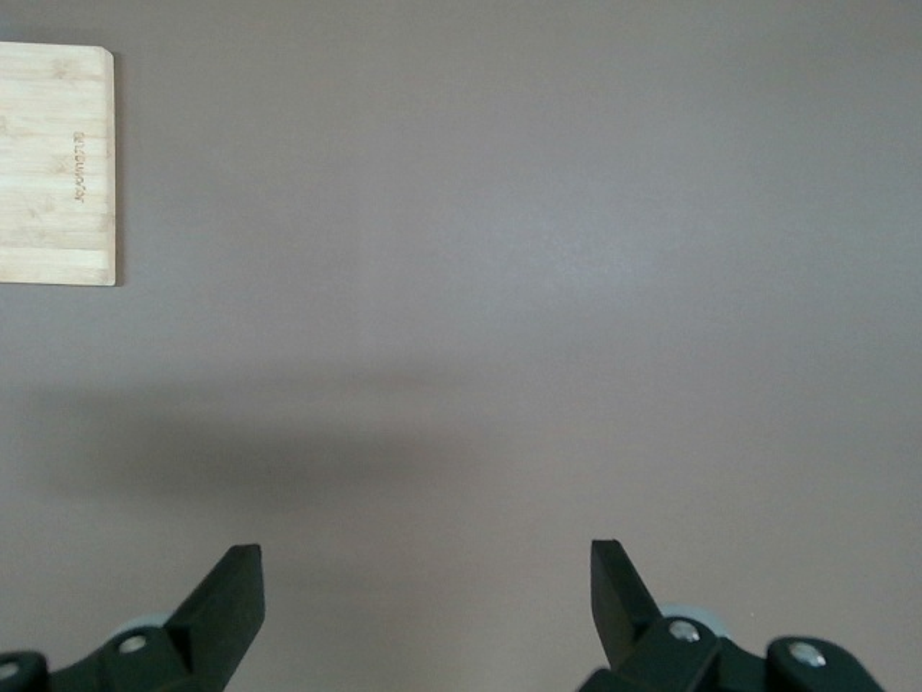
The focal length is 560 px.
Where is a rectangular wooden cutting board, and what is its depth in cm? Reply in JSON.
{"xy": [55, 87], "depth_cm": 56.3}
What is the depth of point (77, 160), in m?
0.568
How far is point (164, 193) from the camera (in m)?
0.580
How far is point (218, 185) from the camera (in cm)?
57.9
